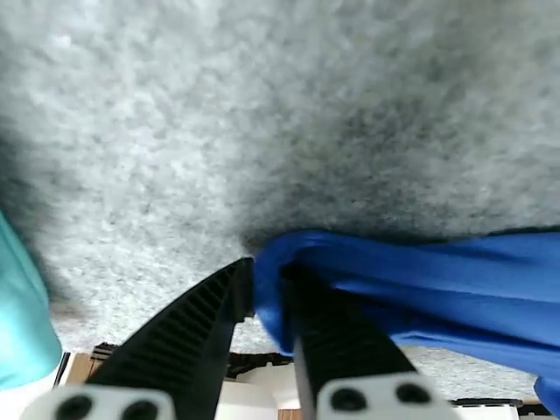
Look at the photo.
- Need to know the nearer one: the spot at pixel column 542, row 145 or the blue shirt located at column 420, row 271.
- The spot at pixel column 542, row 145.
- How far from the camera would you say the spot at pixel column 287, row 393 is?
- 22.0cm.
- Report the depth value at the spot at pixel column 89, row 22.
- 6.4cm.
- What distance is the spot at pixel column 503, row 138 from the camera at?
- 8.0cm.
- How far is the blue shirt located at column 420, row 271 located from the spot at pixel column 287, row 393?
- 14.5cm.
